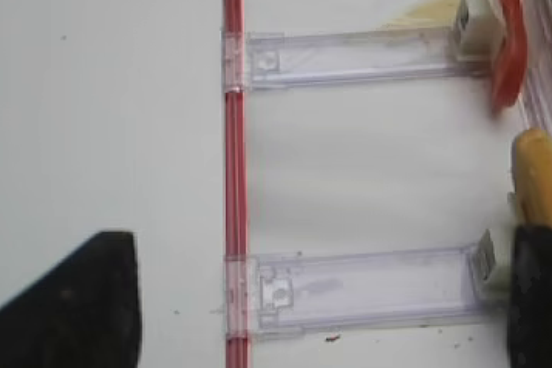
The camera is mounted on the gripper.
Fingertips: closer than 0.13 m to the tomato slice @ (512, 57)? Return a boolean. false
